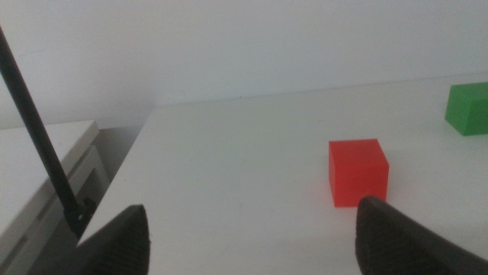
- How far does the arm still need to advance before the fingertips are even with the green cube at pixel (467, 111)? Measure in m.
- Looks like 0.304 meters.
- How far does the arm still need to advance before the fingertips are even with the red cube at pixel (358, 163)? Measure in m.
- Looks like 0.200 meters.
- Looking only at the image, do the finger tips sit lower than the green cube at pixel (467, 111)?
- Yes.
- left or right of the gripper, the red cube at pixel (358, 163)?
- Right, that's it.
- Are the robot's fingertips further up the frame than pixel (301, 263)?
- Yes.
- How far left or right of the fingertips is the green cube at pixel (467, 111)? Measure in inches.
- Just about 10.7 inches to the right.
